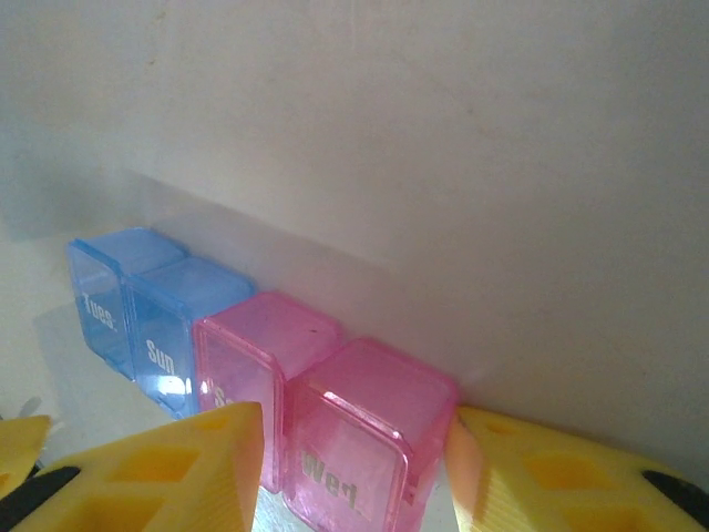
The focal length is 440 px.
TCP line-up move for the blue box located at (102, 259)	left: 68 millimeters and up: 22 millimeters
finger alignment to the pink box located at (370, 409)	right: 2 millimeters and up: 17 millimeters
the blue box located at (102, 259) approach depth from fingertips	34 millimeters
